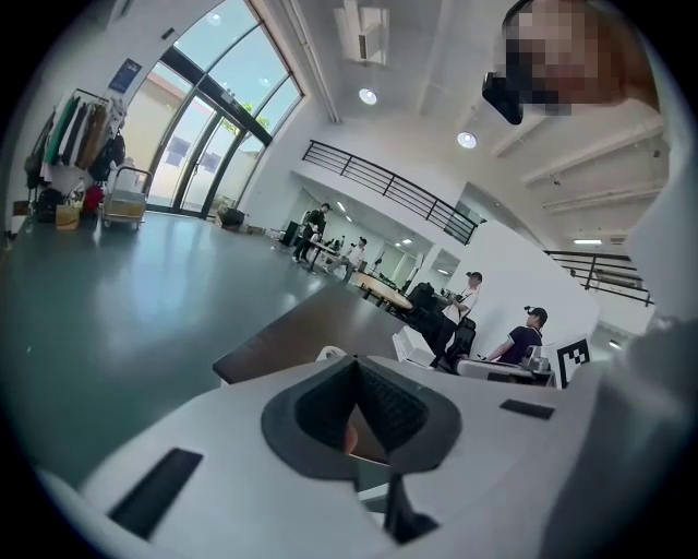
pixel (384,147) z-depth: 4.48m
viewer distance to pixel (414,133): 4.19m
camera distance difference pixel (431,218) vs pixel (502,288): 1.95m
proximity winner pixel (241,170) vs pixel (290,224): Pixel (241,170)
